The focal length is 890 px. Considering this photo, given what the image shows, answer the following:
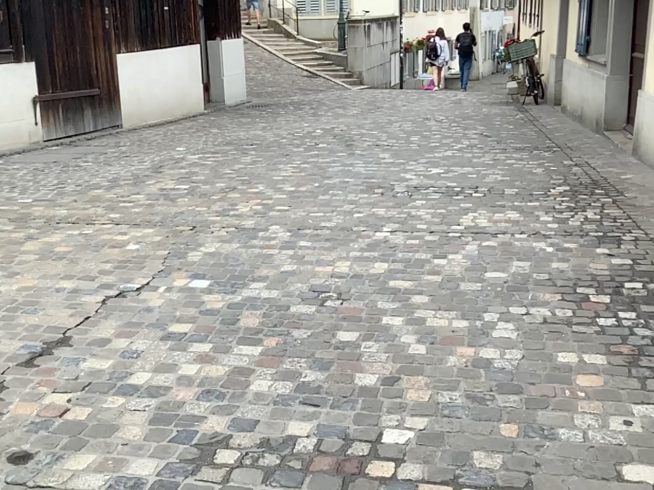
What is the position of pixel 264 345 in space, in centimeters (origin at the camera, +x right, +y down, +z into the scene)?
(-24, 40, 348)

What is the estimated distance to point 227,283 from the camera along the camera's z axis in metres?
4.28

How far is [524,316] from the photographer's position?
3.72m

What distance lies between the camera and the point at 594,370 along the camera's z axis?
3.15m

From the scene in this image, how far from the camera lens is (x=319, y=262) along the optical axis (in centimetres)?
459

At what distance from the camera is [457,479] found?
247 cm

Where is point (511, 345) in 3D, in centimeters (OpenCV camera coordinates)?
(71, 39, 341)

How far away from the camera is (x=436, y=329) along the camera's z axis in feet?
11.8

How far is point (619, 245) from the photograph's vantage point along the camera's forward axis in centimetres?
475

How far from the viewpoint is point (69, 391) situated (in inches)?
121

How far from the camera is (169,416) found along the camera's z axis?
288cm
